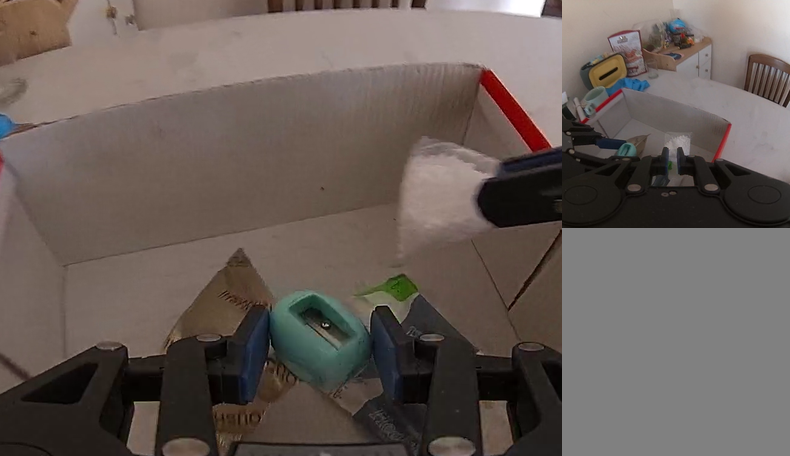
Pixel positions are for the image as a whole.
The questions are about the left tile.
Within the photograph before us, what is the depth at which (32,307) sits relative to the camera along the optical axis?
0.724ft

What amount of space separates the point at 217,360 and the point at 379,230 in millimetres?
212

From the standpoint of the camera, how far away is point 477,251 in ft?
0.92

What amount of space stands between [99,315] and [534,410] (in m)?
0.26

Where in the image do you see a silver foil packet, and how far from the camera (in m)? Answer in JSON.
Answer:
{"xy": [233, 295], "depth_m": 0.212}

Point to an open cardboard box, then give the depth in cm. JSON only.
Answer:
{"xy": [227, 144], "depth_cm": 24.7}

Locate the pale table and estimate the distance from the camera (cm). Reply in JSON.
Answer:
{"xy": [264, 47], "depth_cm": 45.1}

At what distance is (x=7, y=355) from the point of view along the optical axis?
0.18 m

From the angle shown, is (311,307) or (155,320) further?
(155,320)

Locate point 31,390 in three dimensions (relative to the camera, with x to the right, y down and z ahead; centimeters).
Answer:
(-4.9, 3.2, 7.4)

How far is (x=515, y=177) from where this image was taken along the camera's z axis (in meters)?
0.14

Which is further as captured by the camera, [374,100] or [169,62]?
[169,62]

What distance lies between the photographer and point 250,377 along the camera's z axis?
0.357 feet

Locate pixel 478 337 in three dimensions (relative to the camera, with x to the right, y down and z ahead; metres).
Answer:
(0.116, 0.066, 0.246)

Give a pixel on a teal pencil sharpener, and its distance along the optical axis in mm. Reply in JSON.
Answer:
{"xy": [321, 340], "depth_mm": 138}

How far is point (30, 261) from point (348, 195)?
20.4cm

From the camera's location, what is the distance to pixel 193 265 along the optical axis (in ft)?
0.94

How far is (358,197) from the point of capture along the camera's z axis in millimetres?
303

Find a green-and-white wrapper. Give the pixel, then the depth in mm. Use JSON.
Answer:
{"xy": [388, 288], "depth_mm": 224}

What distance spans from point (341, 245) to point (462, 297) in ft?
0.28

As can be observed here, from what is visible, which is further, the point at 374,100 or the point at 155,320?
the point at 155,320

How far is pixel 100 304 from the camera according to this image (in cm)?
27.1
